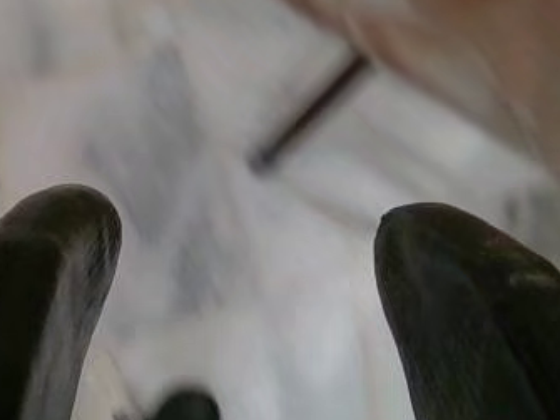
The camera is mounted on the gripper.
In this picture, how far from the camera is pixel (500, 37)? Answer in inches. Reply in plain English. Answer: Pixel (500, 37) lies at roughly 14.3 inches from the camera.
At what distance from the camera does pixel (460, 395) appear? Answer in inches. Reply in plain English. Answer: Along the camera's viewing axis, pixel (460, 395) is 3.1 inches out.
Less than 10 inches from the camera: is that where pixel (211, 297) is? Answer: No.
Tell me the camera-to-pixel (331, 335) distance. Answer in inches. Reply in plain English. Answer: From the viewpoint of this photo, pixel (331, 335) is 26.6 inches away.
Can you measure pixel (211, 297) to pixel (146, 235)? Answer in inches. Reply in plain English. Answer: In the real scene, pixel (211, 297) and pixel (146, 235) are separated by 3.4 inches, point to point.
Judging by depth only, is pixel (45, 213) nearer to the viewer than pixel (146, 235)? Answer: Yes.
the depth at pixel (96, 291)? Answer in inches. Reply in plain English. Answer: The distance between the lens and pixel (96, 291) is 3.7 inches.
